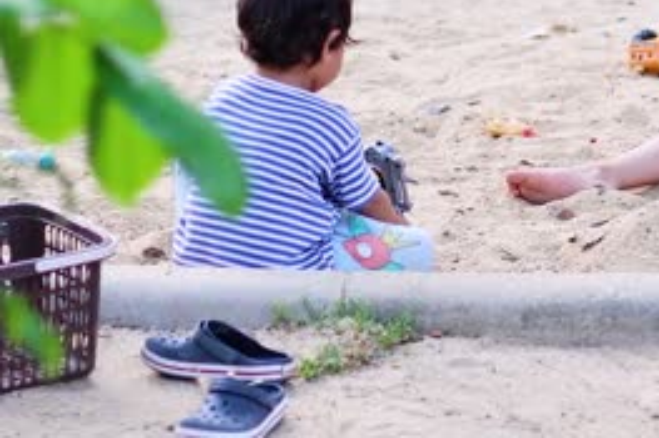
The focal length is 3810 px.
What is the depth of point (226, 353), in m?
6.125
